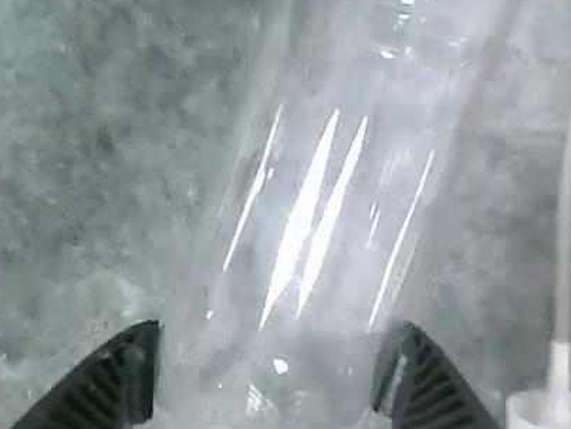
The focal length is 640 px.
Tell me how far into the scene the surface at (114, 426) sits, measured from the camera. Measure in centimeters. Around 10.2 cm.
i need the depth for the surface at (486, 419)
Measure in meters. Its depth is about 0.103 m.
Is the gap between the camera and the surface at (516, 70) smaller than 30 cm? Yes
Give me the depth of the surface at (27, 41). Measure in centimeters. I'd estimate 14.8 cm.
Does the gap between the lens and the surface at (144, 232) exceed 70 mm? Yes
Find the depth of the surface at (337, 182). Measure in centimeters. The camera is 14.7 cm from the surface at (337, 182).
